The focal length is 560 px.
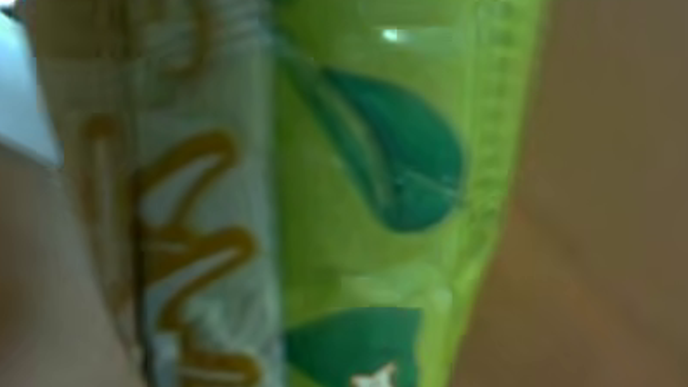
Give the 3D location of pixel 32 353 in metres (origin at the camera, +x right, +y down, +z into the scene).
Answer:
(-0.120, 0.061, 0.214)

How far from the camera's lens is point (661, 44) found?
0.916 ft

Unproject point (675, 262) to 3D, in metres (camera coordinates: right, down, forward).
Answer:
(0.242, 0.050, 0.432)

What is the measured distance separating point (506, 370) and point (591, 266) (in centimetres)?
12.6

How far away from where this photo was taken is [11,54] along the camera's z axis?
0.17 meters

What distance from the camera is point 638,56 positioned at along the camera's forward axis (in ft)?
0.95

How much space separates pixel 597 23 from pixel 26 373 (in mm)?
299

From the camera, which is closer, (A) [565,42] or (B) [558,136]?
(A) [565,42]

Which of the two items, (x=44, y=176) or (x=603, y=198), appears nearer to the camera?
(x=44, y=176)

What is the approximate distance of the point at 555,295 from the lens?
418mm

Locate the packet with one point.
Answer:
(401, 131)

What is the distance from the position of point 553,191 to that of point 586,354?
0.410 ft

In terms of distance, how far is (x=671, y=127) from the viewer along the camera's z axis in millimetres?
321

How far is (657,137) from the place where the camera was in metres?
0.33

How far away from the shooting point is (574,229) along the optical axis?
432 mm

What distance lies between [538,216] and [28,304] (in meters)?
0.33

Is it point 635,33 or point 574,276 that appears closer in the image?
point 635,33

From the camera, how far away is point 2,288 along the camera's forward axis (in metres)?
0.21
